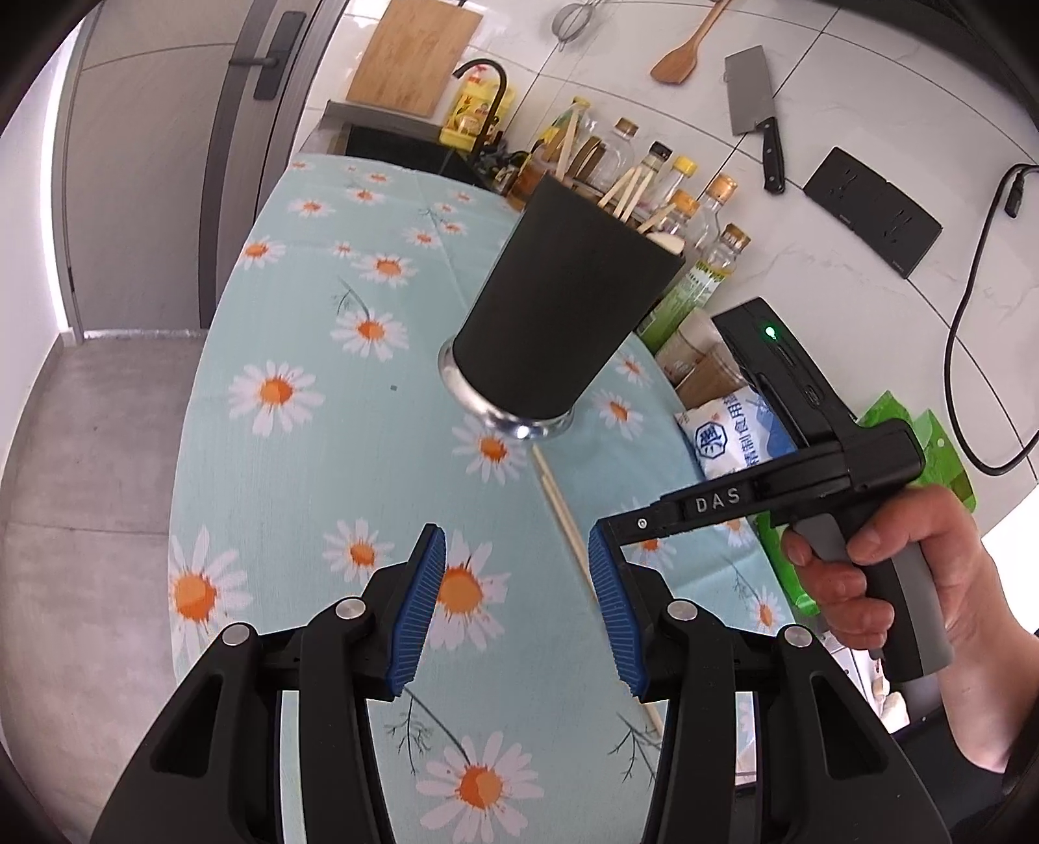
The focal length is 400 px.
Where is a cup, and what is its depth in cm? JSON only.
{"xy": [559, 319], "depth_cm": 23.1}
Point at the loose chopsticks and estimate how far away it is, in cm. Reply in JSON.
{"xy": [565, 513], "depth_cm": 26.4}
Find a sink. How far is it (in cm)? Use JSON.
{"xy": [397, 143], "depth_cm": 82.8}
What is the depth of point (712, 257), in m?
0.414
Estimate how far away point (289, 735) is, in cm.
11.1
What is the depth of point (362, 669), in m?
0.063
